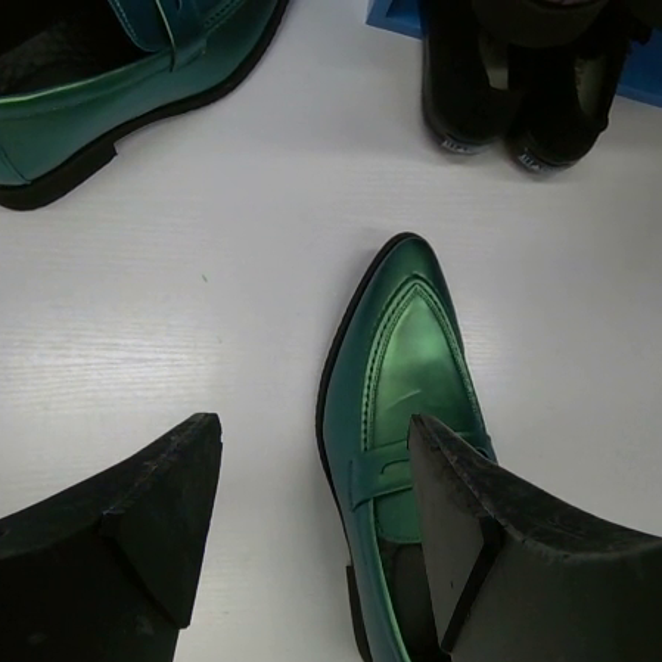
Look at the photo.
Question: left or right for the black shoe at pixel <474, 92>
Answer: The black shoe at pixel <474, 92>? right.

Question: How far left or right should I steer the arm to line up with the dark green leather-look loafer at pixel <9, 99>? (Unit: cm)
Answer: From here, 16cm to the left.

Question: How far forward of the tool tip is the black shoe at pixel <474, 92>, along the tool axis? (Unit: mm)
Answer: That'd be 289mm.

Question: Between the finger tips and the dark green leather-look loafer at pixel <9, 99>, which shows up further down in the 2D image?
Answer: In the 2D image, the finger tips appear further down.

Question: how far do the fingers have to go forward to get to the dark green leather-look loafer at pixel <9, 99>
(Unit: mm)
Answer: About 203mm along the axis.

